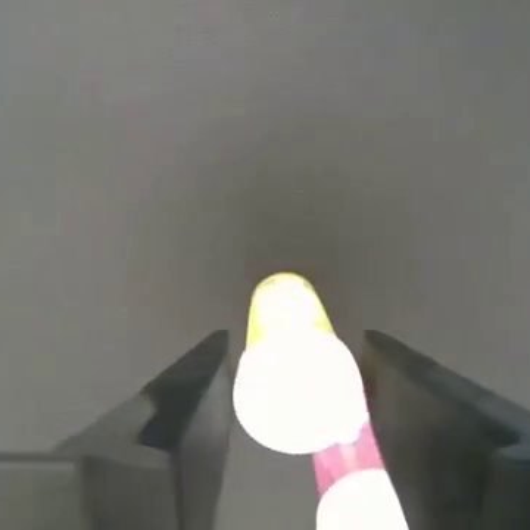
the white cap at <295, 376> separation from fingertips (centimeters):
1.4
